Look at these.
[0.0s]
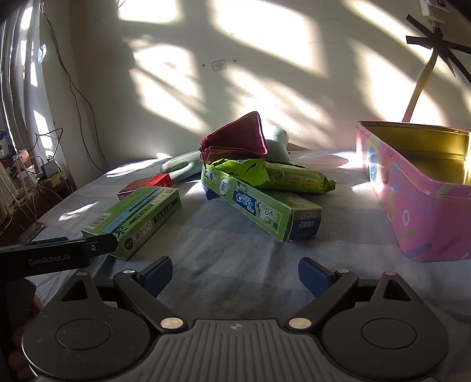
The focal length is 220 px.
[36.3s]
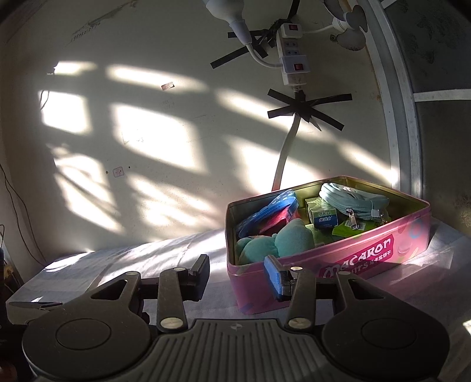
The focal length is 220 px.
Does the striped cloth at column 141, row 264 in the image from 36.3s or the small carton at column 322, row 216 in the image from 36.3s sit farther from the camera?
The striped cloth.
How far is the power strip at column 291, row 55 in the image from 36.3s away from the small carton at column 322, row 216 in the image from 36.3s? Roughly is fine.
0.34m.
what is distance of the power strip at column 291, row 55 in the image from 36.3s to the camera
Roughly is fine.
0.38m.
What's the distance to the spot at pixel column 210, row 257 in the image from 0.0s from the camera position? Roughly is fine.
0.19m.
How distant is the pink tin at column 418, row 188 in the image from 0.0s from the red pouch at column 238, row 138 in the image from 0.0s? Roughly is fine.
0.18m.
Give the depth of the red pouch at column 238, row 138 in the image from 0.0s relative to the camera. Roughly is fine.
0.22m.
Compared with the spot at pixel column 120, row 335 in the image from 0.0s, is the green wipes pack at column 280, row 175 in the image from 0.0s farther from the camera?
Yep.
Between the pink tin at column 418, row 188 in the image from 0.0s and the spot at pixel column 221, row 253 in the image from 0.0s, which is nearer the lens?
The pink tin at column 418, row 188 in the image from 0.0s.
